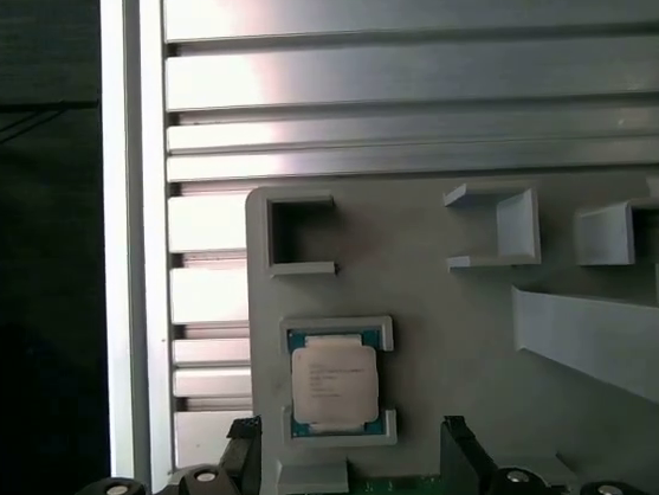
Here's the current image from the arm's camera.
What's the z-distance of the green memory stick at (360, 487) from the camera?
Around 23.4 cm.
From where the camera stands, is point (72, 137) or point (246, 390) closer?
Point (246, 390).
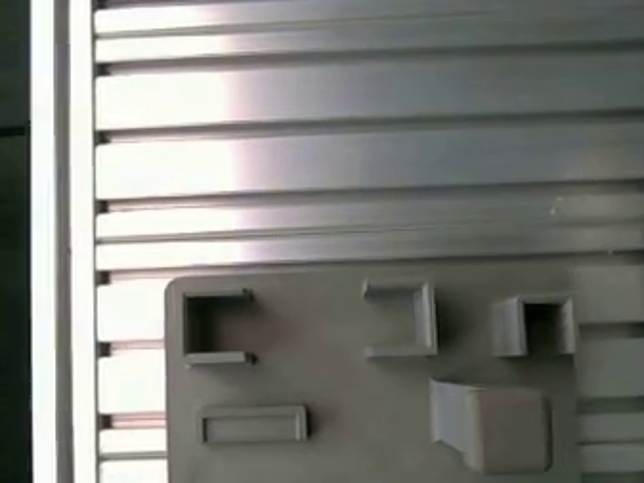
What's the z-distance of point (350, 235) from the camera?
Around 42.1 cm.
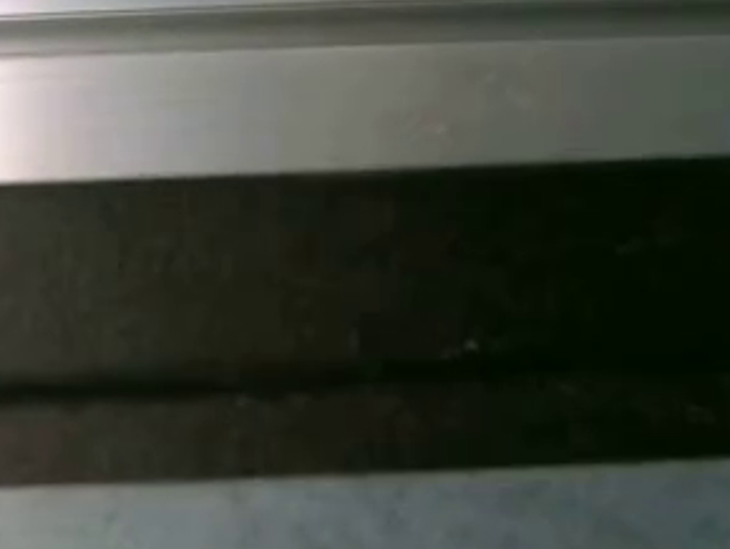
What's the z-distance of point (363, 51) from the camera?
Around 22.0 cm.
